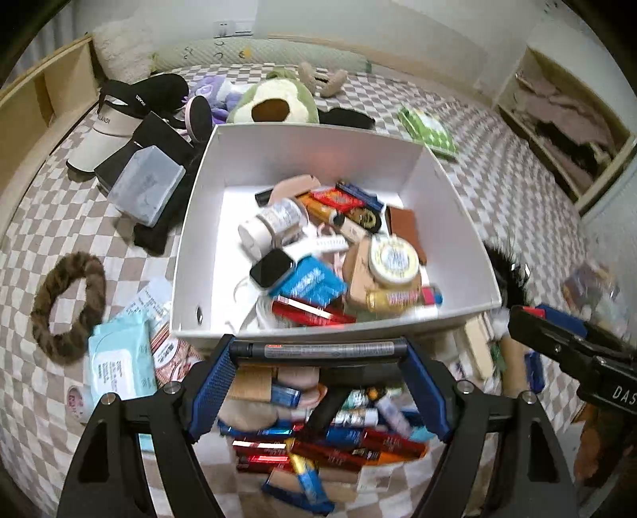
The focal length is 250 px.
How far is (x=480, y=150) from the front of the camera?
0.620 m

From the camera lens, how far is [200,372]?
81 mm

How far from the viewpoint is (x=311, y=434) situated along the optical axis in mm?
213

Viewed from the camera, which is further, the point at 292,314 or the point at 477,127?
the point at 477,127

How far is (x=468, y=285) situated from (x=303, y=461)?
271 millimetres

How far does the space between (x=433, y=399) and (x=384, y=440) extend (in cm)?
19.4

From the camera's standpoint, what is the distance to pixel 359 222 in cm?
32.6

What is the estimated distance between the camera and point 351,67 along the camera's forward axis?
0.722 m

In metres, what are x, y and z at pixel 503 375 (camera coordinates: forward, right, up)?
(0.272, 0.290, -0.159)

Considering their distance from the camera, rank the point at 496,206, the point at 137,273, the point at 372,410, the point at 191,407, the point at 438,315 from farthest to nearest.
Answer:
the point at 496,206 > the point at 137,273 > the point at 372,410 > the point at 438,315 > the point at 191,407

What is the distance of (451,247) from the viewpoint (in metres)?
0.288

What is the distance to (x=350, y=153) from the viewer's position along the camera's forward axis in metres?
0.328

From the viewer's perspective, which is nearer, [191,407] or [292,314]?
[191,407]

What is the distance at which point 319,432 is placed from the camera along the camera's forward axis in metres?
0.211

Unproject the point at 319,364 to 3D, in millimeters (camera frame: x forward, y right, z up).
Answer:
(102, 1, -40)

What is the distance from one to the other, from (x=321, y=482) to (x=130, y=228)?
0.426 metres

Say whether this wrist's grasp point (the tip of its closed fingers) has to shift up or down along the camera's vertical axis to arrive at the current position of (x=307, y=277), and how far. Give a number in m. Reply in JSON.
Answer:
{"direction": "up", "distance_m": 0.030}

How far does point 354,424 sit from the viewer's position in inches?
8.76

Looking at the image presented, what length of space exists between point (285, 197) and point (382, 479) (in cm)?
37.6

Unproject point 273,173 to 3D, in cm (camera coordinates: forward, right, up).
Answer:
(34.8, -6.5, 15.2)

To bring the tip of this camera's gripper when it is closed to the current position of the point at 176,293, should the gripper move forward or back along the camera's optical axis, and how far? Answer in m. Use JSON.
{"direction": "forward", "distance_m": 0.031}

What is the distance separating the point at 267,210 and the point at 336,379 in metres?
0.206

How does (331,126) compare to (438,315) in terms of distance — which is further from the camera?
(331,126)

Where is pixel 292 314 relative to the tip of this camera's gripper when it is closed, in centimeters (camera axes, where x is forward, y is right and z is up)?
(9.5, -2.2, -0.3)

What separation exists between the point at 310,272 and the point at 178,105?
20.06 inches

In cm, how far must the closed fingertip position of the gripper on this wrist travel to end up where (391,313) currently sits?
11.9

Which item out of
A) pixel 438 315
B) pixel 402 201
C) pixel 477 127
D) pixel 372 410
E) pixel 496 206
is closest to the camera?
pixel 438 315
